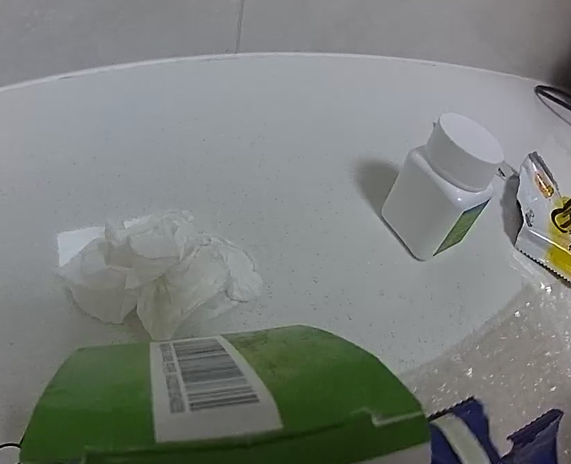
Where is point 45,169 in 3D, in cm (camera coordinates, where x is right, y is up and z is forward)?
(-13.0, 3.8, 20.6)

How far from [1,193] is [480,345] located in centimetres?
26.1

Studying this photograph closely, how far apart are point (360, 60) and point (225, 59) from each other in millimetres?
129

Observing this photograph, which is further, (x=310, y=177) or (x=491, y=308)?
(x=310, y=177)

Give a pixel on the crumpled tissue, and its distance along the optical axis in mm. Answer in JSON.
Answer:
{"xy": [162, 270], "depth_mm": 146}

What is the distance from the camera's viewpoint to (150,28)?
277 mm

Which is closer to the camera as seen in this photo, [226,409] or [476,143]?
[226,409]

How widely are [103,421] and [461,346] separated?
0.583ft

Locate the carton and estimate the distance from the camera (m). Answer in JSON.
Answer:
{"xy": [222, 437], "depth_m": 0.055}

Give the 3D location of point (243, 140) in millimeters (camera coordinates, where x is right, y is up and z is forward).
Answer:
(-24, 55, 253)

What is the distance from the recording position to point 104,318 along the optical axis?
15.9 centimetres

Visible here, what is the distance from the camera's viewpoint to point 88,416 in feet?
0.191

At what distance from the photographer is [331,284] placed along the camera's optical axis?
19.6cm

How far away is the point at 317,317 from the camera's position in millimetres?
183

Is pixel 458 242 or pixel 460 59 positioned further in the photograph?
pixel 460 59

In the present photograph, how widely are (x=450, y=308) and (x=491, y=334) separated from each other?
0.027 m

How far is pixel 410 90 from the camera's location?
353 mm

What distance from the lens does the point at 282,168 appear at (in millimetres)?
243

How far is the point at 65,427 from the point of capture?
0.180 ft
